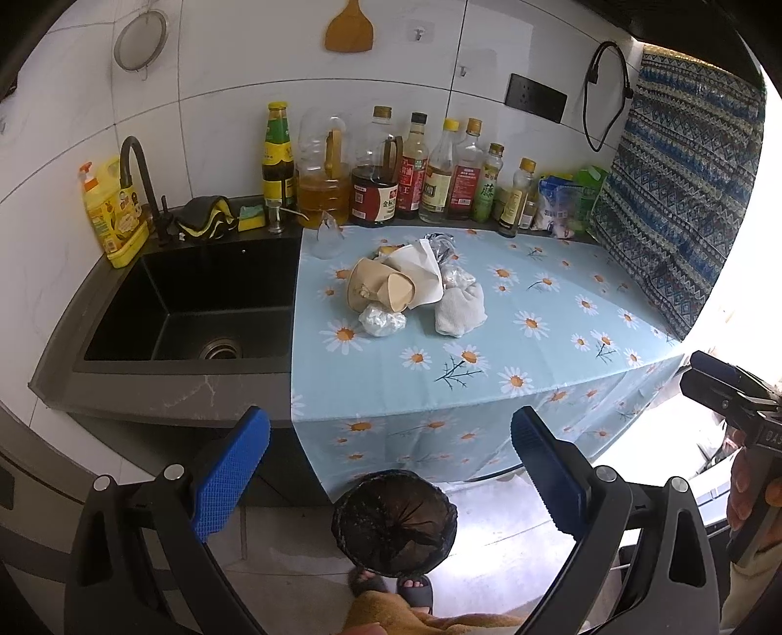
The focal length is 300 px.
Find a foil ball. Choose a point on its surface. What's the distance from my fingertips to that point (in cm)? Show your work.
Where the fingertips would meet: pixel (391, 405), depth ≈ 13.1 cm
Foil ball: pixel (381, 320), depth ≈ 38.7 cm
Forward = object depth − fingertip depth = 38.7 − 13.1 = 25.6 cm
Right of the fingertips ≈ -1.3 cm
Down from the fingertips ≈ -4.3 cm
Distance = √(forward² + right² + down²) = √(25.6² + (-1.3)² + (-4.3)²) = 26.0 cm
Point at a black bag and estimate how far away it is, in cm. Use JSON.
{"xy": [394, 523], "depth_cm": 63.4}
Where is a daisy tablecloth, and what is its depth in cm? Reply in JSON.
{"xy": [538, 342], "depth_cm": 44.5}
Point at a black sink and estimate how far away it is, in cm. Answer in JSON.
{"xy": [196, 303], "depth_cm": 62.2}
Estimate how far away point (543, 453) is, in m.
0.08
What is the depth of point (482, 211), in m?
0.69
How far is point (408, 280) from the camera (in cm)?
38.9
